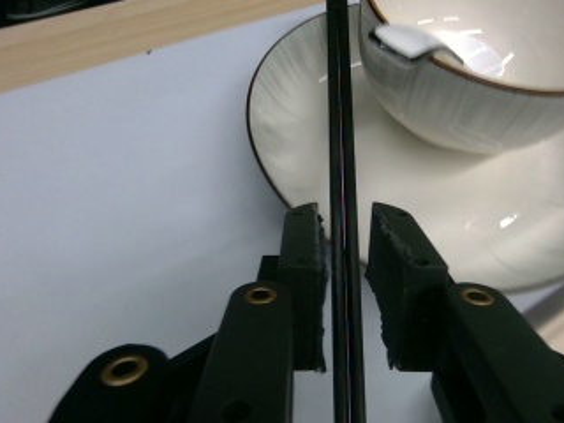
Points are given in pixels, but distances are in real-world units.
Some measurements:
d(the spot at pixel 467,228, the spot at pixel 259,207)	3.9 inches.
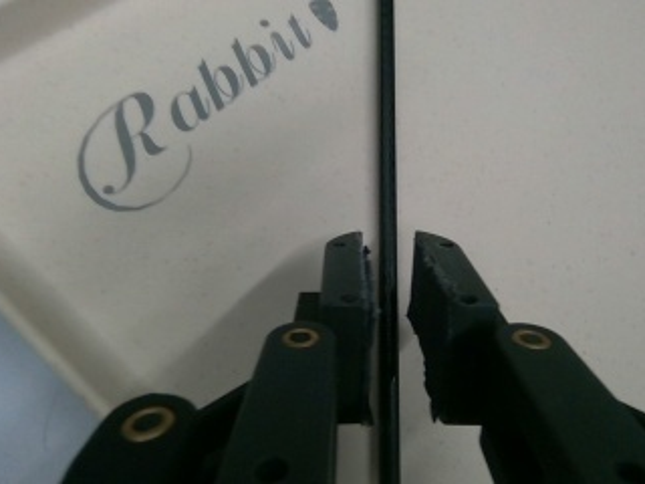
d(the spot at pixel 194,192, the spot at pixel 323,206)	1.4 inches.
